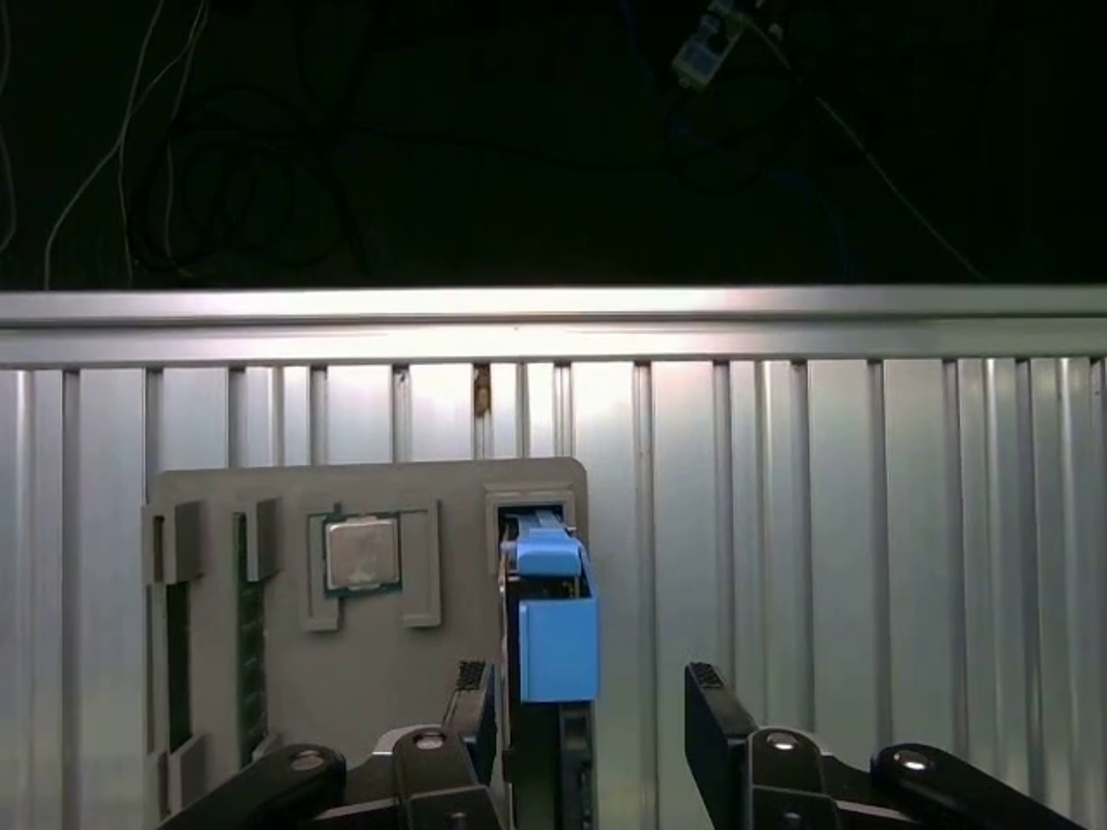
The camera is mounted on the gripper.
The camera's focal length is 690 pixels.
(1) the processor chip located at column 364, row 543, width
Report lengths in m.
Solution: roughly 0.033 m
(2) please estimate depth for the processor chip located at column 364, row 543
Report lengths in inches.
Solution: roughly 12.4 in
